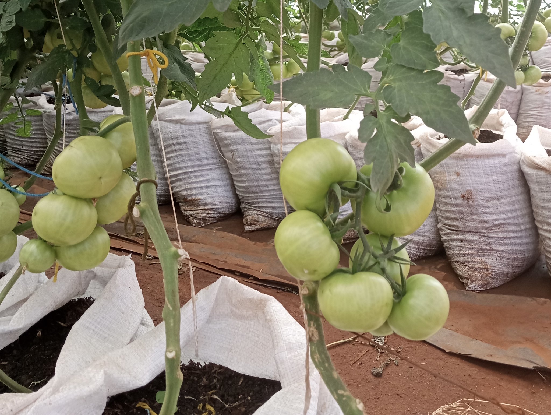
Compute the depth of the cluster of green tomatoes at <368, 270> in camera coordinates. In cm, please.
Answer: approx. 61.5 centimeters
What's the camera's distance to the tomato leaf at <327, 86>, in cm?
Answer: approx. 57.3 centimeters
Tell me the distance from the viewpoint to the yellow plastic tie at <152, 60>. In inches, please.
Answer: approx. 29.3 inches
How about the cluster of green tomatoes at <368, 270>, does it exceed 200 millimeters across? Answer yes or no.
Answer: no
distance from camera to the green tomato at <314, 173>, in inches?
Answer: approx. 23.3 inches
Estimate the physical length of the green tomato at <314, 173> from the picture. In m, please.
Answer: approx. 0.071 meters
